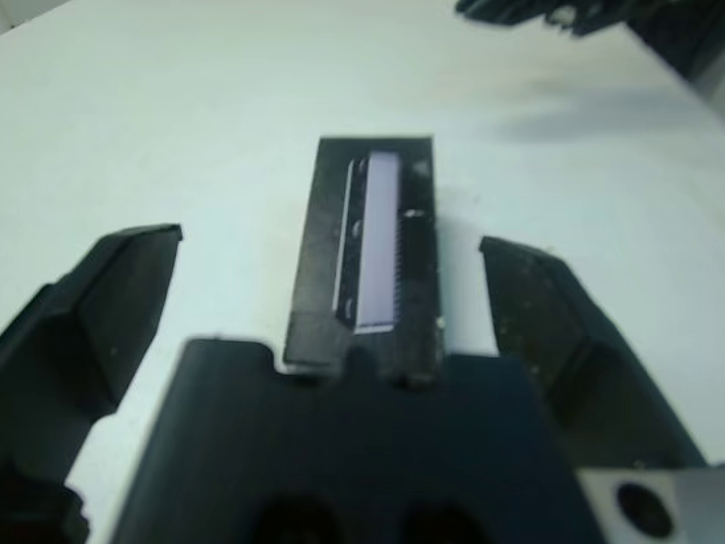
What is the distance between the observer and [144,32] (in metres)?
0.508

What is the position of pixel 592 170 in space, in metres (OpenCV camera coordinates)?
(0.144, -0.064, 0.258)

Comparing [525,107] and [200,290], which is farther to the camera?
[525,107]

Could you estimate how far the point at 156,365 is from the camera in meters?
0.167

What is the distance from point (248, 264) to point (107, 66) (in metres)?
0.395

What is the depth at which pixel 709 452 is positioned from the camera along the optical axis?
5.57 inches

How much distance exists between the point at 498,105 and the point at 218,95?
9.72 inches

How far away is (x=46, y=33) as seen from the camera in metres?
0.548

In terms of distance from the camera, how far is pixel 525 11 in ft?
0.785

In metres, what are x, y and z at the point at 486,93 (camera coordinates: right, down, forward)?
(0.104, -0.151, 0.340)

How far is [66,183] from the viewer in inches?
10.45

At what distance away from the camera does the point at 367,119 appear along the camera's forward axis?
315mm

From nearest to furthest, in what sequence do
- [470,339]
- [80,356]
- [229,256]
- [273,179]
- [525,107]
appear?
[80,356], [470,339], [229,256], [273,179], [525,107]

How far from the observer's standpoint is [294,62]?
405mm

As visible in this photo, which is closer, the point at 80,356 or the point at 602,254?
the point at 80,356

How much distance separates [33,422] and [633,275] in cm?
23.1

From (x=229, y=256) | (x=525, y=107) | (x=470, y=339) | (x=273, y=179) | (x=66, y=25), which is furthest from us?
(x=66, y=25)

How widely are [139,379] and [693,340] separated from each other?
0.236 meters

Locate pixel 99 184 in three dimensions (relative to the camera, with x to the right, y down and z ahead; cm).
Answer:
(-18.7, -6.2, 26.4)

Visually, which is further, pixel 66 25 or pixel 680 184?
pixel 66 25

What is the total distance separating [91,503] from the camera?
0.127m

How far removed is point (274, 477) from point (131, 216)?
0.246 m

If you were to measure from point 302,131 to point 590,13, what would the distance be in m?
0.200
